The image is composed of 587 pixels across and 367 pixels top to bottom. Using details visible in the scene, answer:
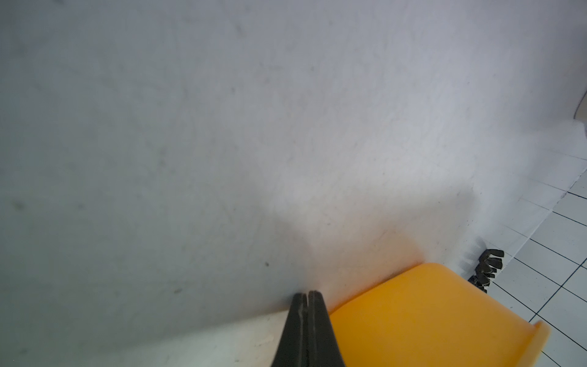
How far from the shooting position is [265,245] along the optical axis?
2.78 inches

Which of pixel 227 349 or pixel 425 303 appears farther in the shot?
pixel 425 303

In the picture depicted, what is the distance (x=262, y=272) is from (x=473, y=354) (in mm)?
103

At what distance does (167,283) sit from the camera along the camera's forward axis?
0.058m

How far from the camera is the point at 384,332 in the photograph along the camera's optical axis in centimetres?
10.1

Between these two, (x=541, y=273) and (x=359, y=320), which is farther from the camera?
(x=541, y=273)

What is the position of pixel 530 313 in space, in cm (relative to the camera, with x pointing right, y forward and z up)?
(54.5, 48.4, -28.8)

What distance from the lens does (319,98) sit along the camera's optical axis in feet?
0.181

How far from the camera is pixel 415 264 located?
0.163 meters

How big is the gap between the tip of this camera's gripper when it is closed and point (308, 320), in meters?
0.023

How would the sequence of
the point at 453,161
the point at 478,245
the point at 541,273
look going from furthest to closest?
the point at 541,273, the point at 478,245, the point at 453,161

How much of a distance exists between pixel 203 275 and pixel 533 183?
1.207 ft

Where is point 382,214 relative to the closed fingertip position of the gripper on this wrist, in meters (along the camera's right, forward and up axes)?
(0.040, 0.005, 0.036)

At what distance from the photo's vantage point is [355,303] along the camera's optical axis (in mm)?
117

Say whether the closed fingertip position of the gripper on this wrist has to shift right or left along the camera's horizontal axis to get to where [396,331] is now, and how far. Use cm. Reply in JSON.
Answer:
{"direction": "right", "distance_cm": 4.7}

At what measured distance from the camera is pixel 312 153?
0.205 ft

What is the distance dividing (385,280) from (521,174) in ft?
0.587

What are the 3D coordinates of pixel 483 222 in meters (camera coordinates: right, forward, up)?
(0.188, 0.211, -0.037)

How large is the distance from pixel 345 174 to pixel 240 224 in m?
0.039

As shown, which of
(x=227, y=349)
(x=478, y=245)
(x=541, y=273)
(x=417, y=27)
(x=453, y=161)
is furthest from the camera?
(x=541, y=273)

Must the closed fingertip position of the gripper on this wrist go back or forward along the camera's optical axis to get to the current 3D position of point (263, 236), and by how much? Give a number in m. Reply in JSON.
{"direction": "back", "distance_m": 0.027}

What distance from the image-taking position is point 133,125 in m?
0.039

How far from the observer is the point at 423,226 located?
0.133 metres

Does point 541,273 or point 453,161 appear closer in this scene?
point 453,161

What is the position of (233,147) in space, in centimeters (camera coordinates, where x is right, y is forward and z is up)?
(-1.6, 5.0, 0.8)

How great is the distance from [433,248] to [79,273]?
7.87 inches

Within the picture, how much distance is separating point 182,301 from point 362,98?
8.0 cm
